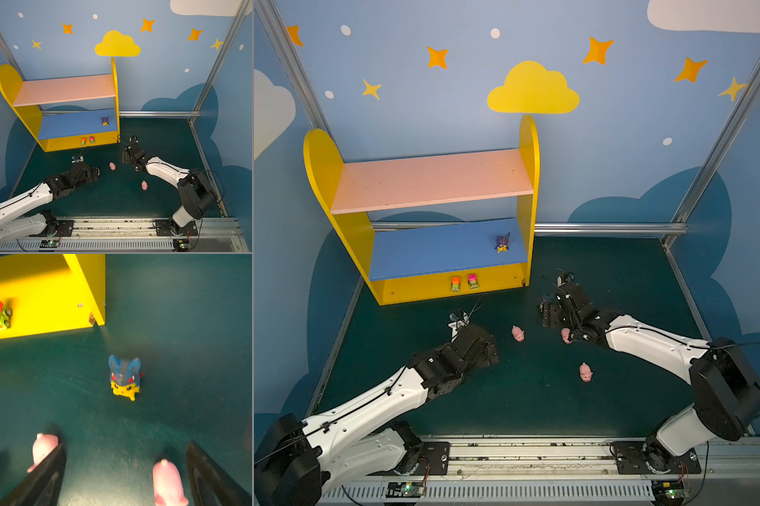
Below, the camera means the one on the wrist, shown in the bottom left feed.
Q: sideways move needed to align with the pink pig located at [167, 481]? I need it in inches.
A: right by 1.9in
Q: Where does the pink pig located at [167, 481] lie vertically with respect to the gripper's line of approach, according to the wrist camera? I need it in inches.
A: down by 2.9in
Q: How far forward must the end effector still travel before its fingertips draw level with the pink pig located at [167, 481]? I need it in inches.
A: about 0.9in
